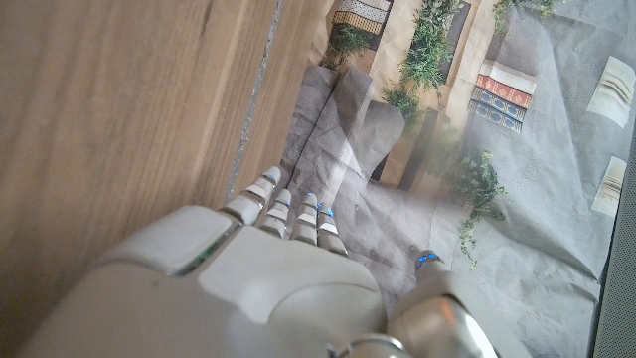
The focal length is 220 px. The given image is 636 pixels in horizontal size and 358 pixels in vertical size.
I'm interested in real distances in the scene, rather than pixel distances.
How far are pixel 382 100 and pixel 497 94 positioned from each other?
0.295 m

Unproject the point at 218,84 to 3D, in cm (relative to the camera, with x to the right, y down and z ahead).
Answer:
(-9.0, -8.2, 19.2)

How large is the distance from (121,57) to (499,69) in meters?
0.740

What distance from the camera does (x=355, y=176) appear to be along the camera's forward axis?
571 millimetres

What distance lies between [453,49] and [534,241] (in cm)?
48.8

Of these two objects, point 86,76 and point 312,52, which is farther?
point 312,52

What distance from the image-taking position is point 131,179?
0.131 metres

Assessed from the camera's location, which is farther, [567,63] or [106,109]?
[567,63]

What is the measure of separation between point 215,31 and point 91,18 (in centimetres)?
9.3

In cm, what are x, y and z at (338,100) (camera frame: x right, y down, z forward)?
(4.2, -20.3, 56.7)

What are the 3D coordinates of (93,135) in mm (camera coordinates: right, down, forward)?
(-106, -22, 104)

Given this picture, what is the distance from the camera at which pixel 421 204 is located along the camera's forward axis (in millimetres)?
570

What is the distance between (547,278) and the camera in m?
0.548

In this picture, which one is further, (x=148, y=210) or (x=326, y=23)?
(x=326, y=23)

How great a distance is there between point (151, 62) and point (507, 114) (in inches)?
28.13

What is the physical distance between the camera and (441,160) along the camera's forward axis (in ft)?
1.781

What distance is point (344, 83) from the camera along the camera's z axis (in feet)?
1.825

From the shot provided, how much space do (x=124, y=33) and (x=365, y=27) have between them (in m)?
0.584

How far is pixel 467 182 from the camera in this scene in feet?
1.773

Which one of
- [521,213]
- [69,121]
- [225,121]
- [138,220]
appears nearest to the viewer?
[69,121]

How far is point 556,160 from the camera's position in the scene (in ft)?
1.819

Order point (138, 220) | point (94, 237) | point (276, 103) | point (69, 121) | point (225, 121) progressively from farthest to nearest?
point (276, 103), point (225, 121), point (138, 220), point (94, 237), point (69, 121)

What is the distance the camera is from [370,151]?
56.9 cm
